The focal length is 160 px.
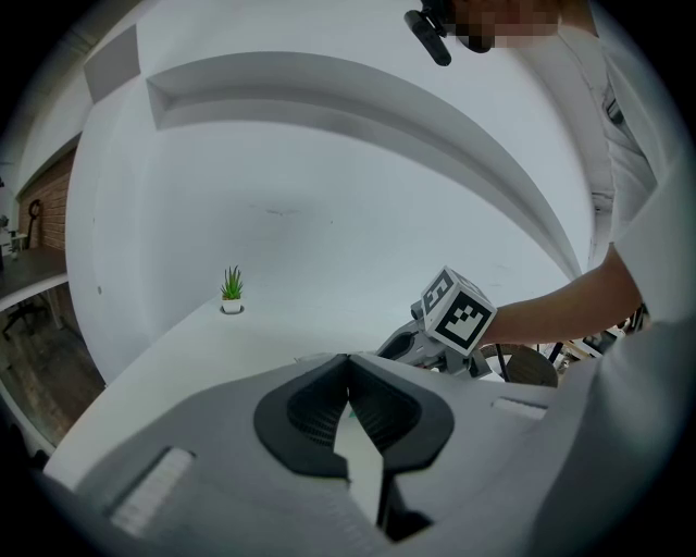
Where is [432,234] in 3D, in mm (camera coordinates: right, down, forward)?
(316, -157, 567)

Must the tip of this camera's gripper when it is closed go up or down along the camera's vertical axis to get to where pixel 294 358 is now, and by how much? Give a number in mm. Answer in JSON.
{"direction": "down", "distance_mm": 113}

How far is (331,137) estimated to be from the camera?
1.401 feet

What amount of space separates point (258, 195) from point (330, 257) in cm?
29.6

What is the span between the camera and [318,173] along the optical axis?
17.71 inches

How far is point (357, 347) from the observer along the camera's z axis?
0.382m

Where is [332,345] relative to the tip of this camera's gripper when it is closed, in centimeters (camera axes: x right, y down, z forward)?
(-4.6, 11.1, 26.0)

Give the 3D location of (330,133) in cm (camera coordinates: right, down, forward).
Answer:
(-5.8, -45.5, 42.3)

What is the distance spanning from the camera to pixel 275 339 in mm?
340

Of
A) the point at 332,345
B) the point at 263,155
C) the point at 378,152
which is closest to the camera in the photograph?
the point at 332,345

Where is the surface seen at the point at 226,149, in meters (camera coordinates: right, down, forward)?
(-0.386, -0.403, 0.371)

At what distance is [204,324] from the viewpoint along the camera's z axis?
308 mm

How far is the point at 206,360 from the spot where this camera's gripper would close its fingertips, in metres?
0.303

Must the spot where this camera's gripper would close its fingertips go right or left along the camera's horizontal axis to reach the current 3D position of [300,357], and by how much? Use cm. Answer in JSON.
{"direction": "left", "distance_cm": 10.5}

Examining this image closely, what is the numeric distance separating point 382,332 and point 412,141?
0.669 m

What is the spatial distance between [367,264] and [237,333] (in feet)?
1.390

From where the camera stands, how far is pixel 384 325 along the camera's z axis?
1.709 ft

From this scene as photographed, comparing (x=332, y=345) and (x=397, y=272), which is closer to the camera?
(x=332, y=345)

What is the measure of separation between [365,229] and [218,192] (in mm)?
493

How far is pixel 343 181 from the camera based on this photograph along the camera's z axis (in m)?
0.469

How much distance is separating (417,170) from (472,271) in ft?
1.668

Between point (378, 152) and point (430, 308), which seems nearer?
point (430, 308)

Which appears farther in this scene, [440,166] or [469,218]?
[469,218]

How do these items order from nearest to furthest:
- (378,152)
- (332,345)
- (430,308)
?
(430,308), (332,345), (378,152)

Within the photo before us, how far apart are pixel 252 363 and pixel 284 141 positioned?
0.597 metres

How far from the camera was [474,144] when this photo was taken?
436mm

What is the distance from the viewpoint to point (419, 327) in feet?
0.740
